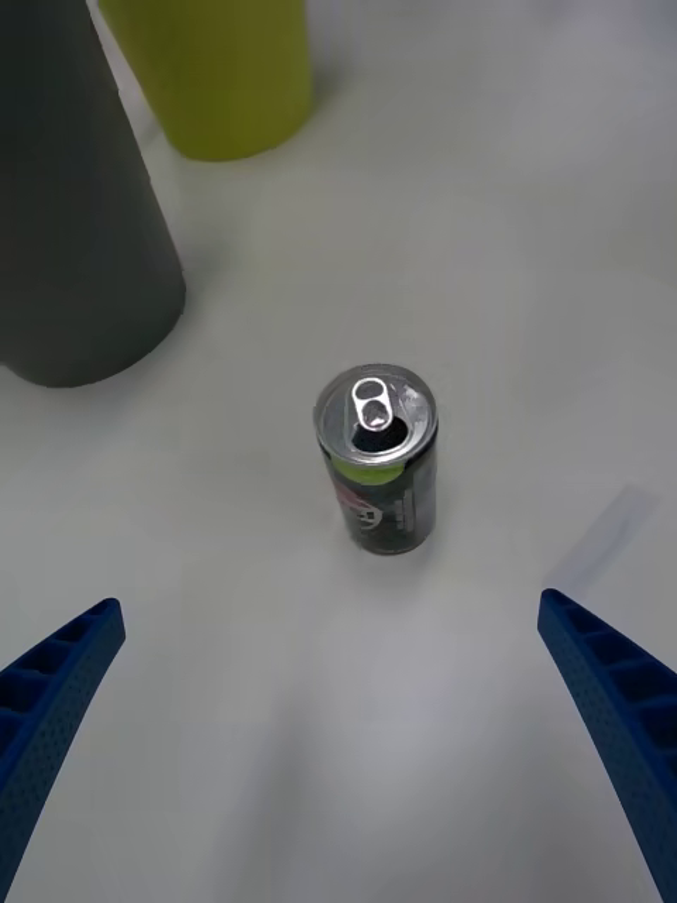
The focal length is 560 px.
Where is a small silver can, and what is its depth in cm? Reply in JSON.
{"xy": [377, 460], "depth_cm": 22.2}
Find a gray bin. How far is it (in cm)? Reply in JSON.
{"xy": [69, 239], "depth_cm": 32.1}
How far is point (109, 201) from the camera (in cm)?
33.0
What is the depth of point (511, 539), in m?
0.30
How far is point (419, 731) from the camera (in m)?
0.26
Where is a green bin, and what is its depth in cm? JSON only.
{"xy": [224, 69], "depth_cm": 46.0}
